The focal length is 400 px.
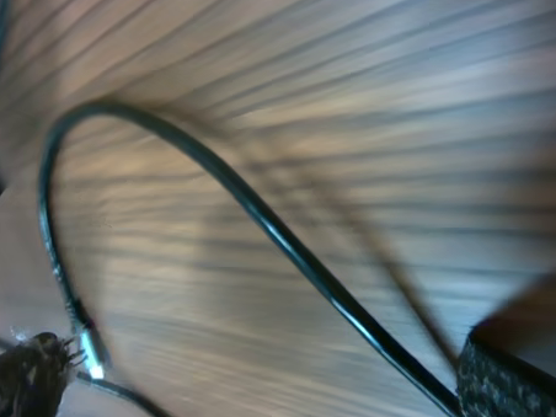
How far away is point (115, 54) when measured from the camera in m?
0.12

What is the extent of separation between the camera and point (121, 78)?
12.1cm

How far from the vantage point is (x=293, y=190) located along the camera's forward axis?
0.10m

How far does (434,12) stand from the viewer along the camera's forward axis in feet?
0.24

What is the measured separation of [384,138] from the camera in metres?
0.09

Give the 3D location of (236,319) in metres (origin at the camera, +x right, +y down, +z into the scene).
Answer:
(-0.014, 0.039, 0.139)

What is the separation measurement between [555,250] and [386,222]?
0.110 feet

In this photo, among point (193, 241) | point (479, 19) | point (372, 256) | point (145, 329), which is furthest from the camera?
point (145, 329)

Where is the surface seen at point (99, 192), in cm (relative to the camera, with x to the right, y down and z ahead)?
(-6.8, -0.6, 15.1)

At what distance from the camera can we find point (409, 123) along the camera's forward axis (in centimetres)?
8.4

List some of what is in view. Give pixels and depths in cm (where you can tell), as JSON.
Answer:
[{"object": "silver-tipped plug", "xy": [89, 352], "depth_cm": 21.3}, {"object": "black cable", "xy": [298, 255]}]

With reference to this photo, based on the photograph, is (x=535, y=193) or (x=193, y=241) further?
(x=193, y=241)

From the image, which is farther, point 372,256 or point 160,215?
point 160,215

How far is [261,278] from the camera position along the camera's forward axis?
0.407 ft

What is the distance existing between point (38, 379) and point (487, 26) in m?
0.11

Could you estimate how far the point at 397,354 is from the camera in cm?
10.6

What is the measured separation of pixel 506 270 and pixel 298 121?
0.06 metres

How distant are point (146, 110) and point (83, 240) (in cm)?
8.1
